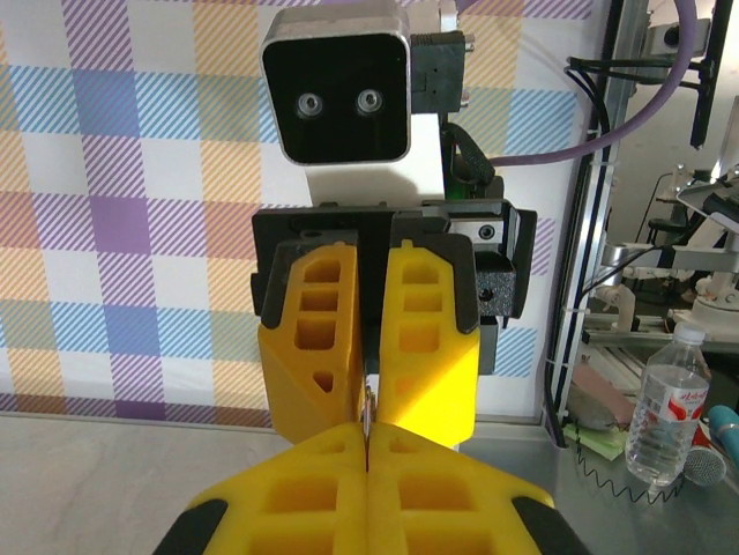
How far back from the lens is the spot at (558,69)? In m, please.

0.600 meters

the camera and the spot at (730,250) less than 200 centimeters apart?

yes

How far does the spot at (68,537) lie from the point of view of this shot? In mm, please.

499 millimeters

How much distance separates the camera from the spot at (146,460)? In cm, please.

62.0 centimeters

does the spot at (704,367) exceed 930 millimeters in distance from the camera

no

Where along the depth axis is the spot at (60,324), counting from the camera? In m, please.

0.744 meters

